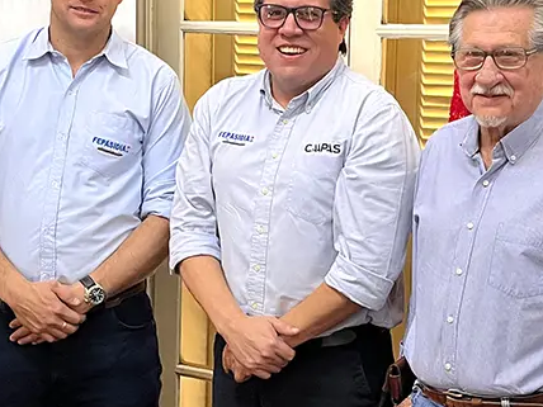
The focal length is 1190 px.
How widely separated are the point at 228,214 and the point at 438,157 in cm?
51

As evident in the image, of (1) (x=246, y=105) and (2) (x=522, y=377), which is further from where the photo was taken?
(1) (x=246, y=105)

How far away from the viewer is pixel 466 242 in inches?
82.1

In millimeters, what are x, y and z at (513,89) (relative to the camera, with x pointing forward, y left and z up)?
(2049, -416, 197)

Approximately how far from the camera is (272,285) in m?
2.44

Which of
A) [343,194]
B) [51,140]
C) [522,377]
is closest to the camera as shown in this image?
[522,377]

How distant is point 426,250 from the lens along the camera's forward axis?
2.17 metres

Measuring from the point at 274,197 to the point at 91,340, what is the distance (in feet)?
2.05

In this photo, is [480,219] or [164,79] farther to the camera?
[164,79]

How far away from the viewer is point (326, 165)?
242 centimetres

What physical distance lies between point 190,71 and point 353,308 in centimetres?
119

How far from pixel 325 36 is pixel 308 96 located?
13 centimetres

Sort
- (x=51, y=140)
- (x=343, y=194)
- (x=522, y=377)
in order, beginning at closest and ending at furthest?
(x=522, y=377) → (x=343, y=194) → (x=51, y=140)

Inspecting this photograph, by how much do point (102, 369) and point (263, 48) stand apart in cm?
84

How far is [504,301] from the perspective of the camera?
203 centimetres

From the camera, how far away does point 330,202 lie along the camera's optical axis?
2.43m

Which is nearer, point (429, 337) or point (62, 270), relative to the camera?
point (429, 337)

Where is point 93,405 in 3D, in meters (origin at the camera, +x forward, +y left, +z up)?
(2.79, 0.41, -0.47)

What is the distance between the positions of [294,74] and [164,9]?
38.4 inches

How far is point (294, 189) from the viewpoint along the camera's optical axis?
243 cm

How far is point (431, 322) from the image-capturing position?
2.12 metres

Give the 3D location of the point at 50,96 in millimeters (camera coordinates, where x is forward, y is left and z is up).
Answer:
(2846, 514, 247)

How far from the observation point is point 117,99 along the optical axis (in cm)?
285
